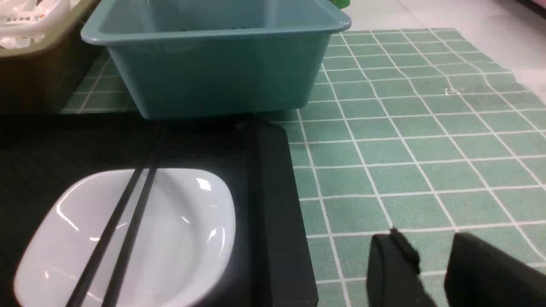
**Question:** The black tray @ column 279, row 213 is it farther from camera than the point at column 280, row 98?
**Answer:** No

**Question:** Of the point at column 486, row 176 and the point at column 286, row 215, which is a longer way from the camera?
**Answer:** The point at column 486, row 176 is farther.

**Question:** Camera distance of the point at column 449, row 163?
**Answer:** Roughly 36.3 cm from the viewpoint.

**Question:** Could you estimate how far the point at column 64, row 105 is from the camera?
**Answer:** Approximately 42.7 cm.

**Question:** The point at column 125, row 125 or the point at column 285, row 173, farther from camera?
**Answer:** That would be the point at column 125, row 125.

